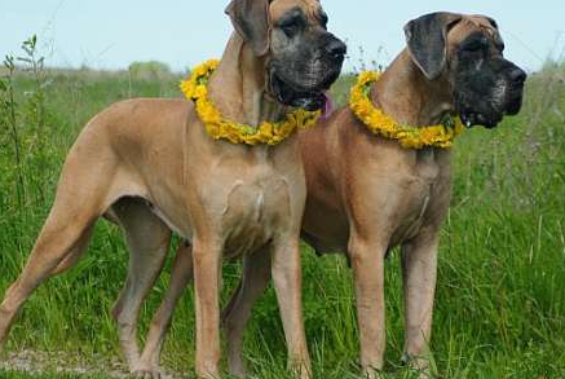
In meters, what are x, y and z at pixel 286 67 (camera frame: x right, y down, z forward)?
(0.02, -0.53, 4.69)

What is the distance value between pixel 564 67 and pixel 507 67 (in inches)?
147

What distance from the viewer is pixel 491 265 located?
6.30 metres

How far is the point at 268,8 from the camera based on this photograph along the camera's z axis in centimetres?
477

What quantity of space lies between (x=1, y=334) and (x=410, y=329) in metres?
2.22

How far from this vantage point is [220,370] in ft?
17.3

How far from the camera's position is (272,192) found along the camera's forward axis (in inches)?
190

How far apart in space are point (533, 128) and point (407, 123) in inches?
120

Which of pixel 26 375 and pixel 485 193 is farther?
pixel 485 193

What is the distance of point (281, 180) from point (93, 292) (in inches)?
93.7

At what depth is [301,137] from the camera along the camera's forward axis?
5621mm

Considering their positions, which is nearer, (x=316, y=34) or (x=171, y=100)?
(x=316, y=34)

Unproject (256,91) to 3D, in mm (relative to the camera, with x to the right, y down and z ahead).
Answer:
(-119, -452, 4902)

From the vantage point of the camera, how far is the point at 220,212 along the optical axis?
4.84m

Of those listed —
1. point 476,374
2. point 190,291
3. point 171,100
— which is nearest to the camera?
point 476,374

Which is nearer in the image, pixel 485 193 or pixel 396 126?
pixel 396 126

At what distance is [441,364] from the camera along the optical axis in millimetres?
5550

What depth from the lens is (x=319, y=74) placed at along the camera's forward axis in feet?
15.2

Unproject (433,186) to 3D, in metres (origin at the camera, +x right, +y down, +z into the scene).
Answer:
(0.73, -0.01, 5.12)

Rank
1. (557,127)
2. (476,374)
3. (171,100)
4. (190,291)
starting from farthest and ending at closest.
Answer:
(557,127), (190,291), (171,100), (476,374)

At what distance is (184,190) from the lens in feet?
16.9

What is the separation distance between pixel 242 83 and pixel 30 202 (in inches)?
127

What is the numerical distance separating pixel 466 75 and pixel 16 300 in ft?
8.91
